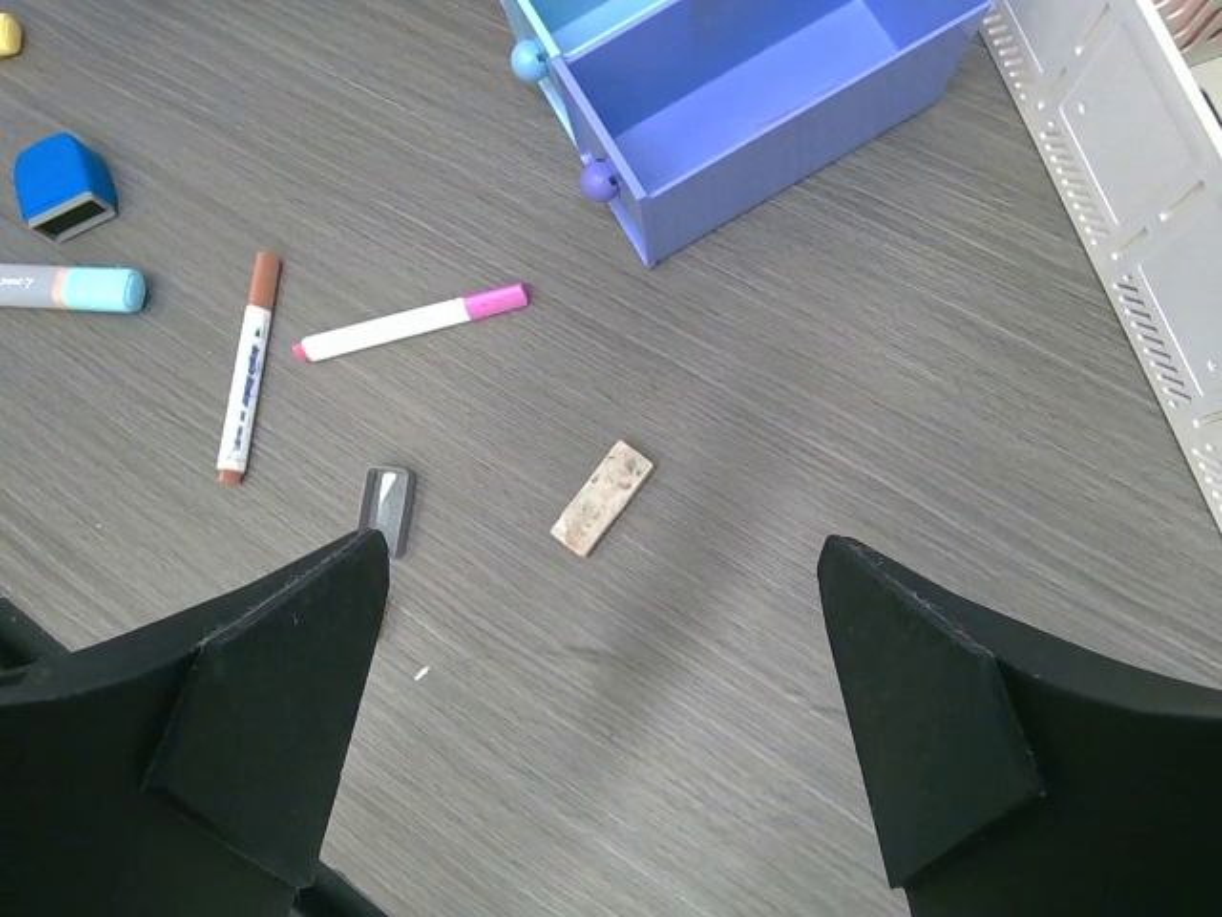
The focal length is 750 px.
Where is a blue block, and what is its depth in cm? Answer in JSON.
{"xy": [62, 180], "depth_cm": 40.3}
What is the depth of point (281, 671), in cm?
10.1
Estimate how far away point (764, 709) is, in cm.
33.0
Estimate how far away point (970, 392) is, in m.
0.342
